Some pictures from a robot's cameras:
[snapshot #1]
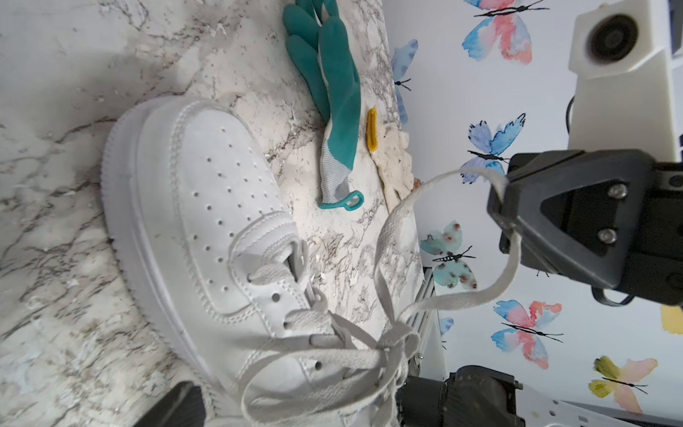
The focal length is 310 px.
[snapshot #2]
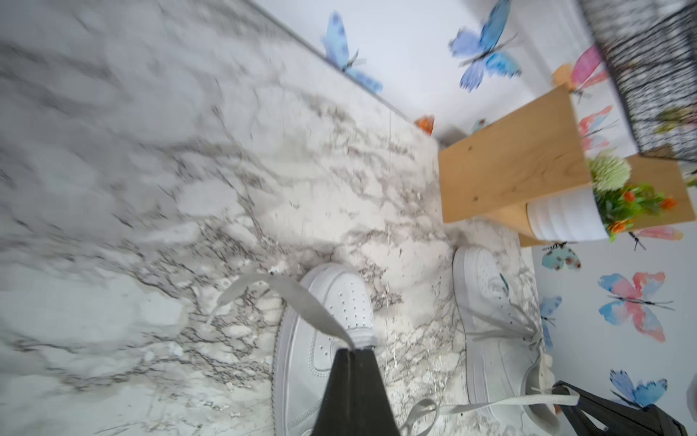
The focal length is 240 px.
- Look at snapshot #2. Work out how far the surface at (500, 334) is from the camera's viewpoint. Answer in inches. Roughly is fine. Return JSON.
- {"estimate_in": 16}
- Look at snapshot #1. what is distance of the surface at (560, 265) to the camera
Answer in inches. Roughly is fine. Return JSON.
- {"estimate_in": 6}
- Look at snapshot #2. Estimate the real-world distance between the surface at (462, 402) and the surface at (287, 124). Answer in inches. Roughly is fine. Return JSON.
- {"estimate_in": 20}
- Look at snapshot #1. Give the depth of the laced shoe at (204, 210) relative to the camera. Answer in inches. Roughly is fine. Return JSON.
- {"estimate_in": 5}
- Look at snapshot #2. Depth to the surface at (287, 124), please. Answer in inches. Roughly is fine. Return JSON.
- {"estimate_in": 13}
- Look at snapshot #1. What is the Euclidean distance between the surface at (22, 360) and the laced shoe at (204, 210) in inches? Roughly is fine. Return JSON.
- {"estimate_in": 3}
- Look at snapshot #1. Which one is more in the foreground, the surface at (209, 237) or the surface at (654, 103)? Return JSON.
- {"estimate": "surface at (209, 237)"}
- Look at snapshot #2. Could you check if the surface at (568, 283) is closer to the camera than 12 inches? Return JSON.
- {"estimate": false}
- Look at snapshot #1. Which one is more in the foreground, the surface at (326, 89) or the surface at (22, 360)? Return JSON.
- {"estimate": "surface at (22, 360)"}
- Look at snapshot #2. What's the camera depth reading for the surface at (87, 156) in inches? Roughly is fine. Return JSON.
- {"estimate_in": 8}
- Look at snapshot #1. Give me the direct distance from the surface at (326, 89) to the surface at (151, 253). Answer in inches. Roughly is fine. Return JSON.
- {"estimate_in": 9}
